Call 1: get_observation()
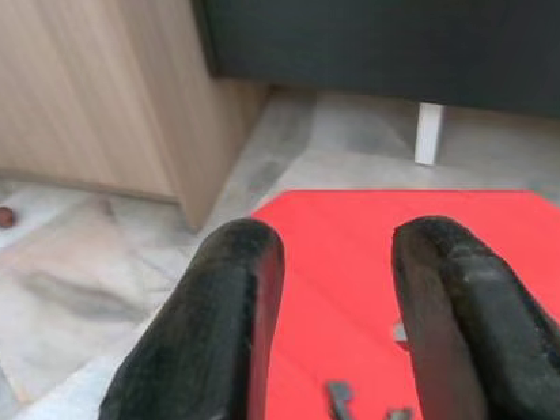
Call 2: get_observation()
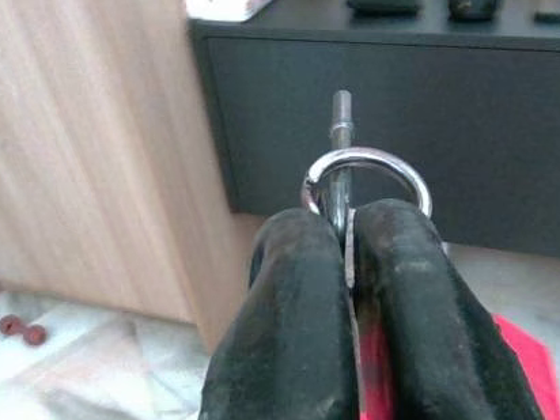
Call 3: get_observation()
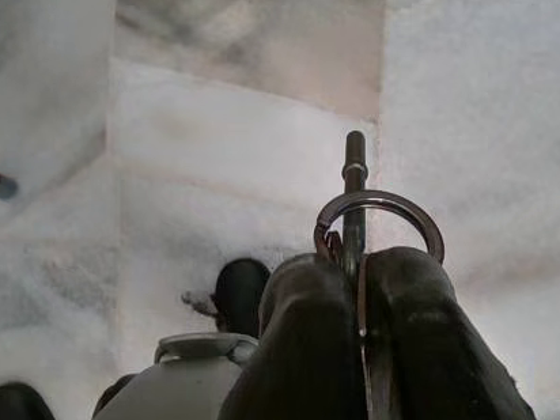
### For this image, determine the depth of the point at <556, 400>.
62.9 centimetres

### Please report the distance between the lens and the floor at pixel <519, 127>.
64.6 centimetres

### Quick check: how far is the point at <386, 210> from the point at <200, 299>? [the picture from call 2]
91.5 centimetres

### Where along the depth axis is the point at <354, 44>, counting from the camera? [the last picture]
65.4 centimetres

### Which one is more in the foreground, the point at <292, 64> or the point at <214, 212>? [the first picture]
the point at <292, 64>

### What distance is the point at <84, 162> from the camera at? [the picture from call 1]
95.3 centimetres

